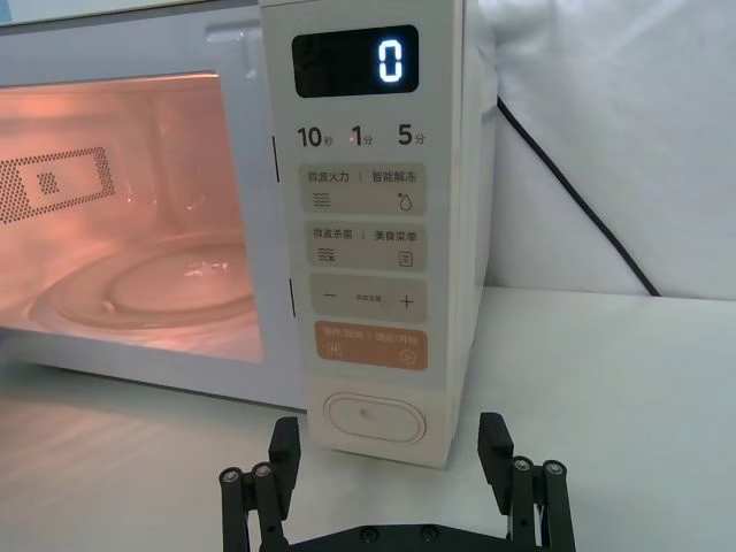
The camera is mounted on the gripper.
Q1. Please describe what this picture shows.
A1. A white microwave oven with a lit interior and a control panel stands on a white surface, with a black two-fingered gripper in the foreground.

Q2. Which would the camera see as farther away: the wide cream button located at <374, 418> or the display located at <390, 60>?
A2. The wide cream button.

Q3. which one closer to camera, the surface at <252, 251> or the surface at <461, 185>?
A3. The surface at <461, 185>.

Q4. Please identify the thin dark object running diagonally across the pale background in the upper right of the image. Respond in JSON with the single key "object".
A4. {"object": "black cable"}

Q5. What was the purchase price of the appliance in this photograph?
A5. The photograph cannot show that.

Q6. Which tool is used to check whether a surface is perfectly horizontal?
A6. A spirit level.

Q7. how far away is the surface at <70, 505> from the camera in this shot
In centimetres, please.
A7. 25.7 centimeters.

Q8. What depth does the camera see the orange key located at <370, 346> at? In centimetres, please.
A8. 23.0 centimeters.

